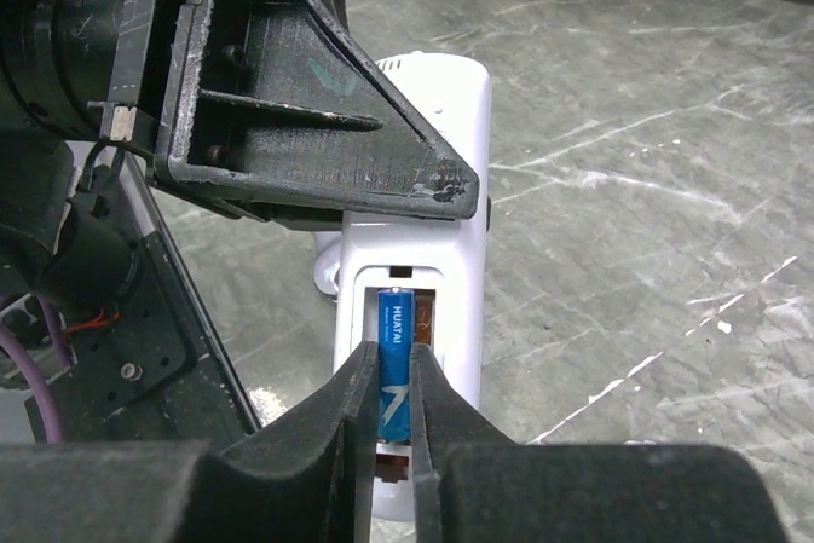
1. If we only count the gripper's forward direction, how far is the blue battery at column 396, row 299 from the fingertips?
0.9 cm.
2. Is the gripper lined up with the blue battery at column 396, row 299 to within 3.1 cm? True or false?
True.
